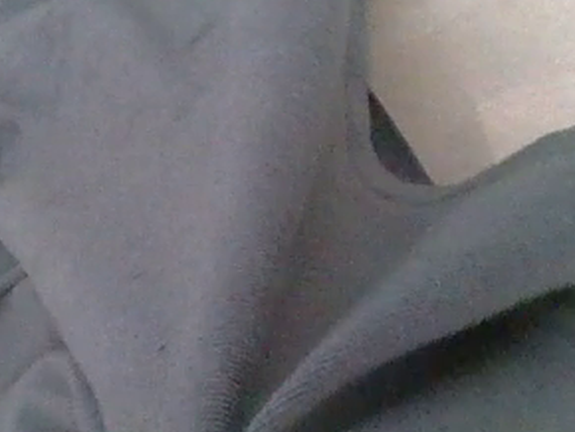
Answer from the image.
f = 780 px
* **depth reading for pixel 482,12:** 28.0cm
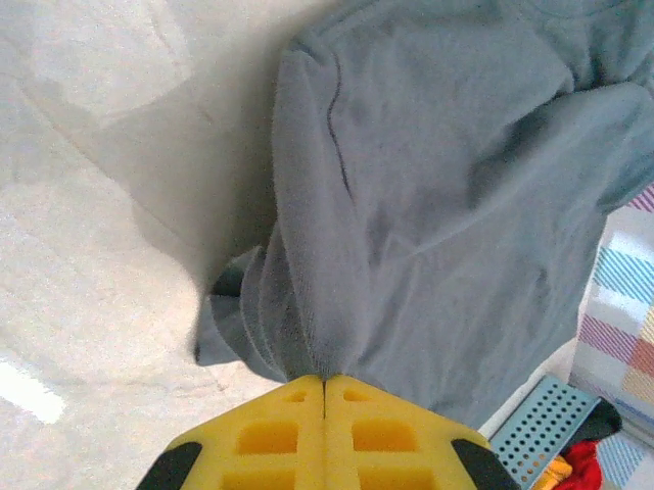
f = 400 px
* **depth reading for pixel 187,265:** 20.2cm
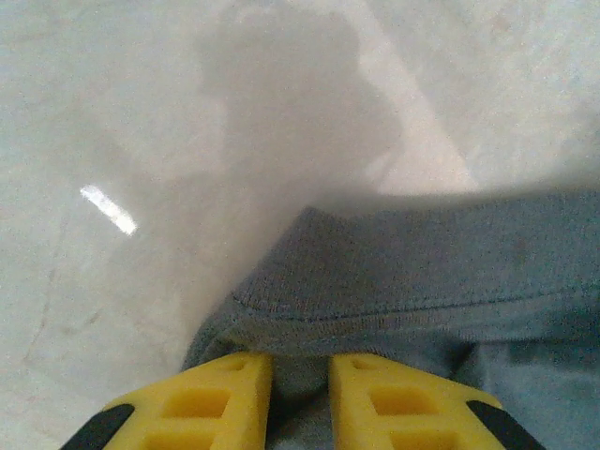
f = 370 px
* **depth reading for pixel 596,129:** 7.4cm
